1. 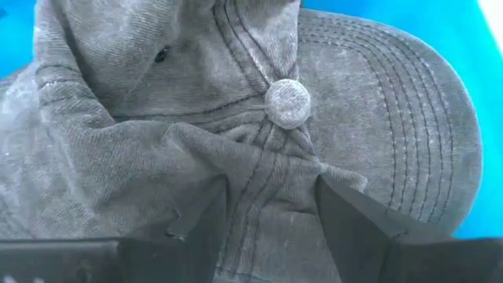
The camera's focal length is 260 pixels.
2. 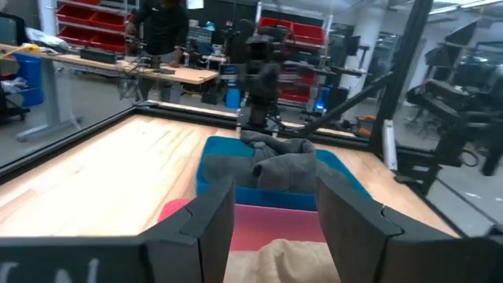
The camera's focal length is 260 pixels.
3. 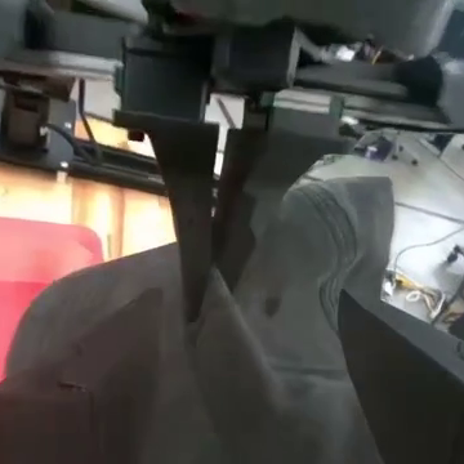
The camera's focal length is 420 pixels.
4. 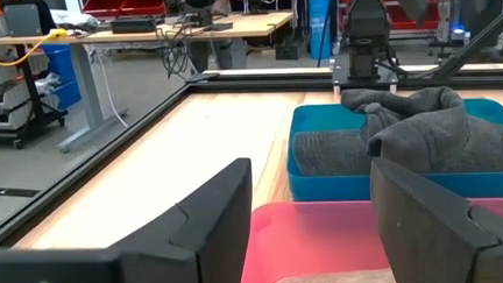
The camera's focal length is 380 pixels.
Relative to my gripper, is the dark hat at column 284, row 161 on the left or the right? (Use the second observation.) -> To grasp the dark hat at column 284, row 161, the jaws have to slide right.
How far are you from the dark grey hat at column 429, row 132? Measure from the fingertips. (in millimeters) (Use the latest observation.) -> Distance from the fingertips to the dark grey hat at column 429, row 132: 262 millimeters.
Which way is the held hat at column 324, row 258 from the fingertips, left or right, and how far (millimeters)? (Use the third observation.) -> In the left-right direction, the held hat at column 324, row 258 is displaced from the claw by 31 millimeters right.
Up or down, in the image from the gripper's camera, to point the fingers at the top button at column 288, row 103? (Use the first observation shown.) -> Pointing the TCP at the top button at column 288, row 103 means moving it in the image up.
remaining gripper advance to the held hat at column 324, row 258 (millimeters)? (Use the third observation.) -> The fingertips would draw level with the held hat at column 324, row 258 after a forward move of 53 millimeters.
